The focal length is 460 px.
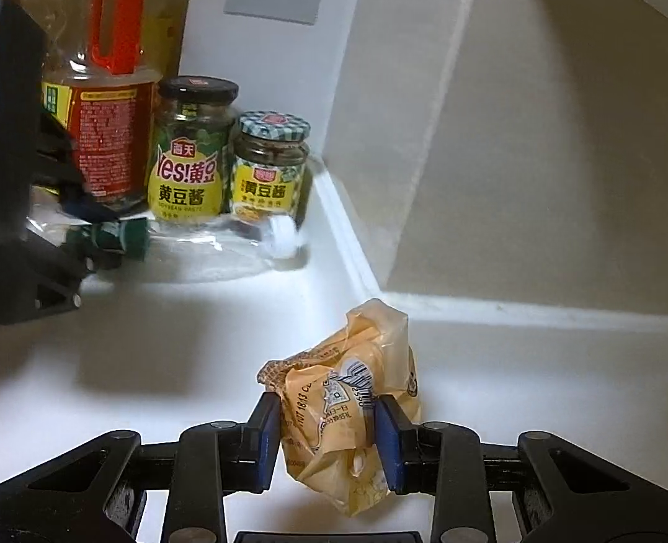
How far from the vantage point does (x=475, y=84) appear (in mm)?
198

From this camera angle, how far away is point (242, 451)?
92 millimetres

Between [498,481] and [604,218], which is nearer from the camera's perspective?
[498,481]

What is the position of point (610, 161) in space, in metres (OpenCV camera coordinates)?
(0.160, -0.065, 0.230)

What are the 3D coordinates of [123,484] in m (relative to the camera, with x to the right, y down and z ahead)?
(-0.037, 0.037, 0.069)

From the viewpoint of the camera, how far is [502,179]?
22.7cm

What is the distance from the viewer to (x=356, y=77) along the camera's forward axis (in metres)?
0.341

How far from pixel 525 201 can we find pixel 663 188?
117 mm

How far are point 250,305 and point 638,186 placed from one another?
0.270 meters

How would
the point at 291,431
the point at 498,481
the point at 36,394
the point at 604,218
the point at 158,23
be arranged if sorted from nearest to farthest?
the point at 498,481 → the point at 291,431 → the point at 36,394 → the point at 604,218 → the point at 158,23

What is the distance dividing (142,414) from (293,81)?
1.021 feet

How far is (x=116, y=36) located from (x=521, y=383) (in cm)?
39.2

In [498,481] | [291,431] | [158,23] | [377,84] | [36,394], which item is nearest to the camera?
[498,481]

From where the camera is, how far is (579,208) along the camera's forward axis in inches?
9.65

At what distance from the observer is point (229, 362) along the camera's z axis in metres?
0.264

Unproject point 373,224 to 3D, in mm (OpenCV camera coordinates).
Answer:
(24, -28, 275)

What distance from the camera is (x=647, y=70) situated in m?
0.201

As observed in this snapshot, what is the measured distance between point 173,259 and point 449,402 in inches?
8.81

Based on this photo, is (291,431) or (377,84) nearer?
(291,431)

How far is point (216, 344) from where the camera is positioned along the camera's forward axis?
10.79 inches

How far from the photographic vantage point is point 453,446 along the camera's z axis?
0.084 m

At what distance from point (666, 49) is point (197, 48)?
359 millimetres
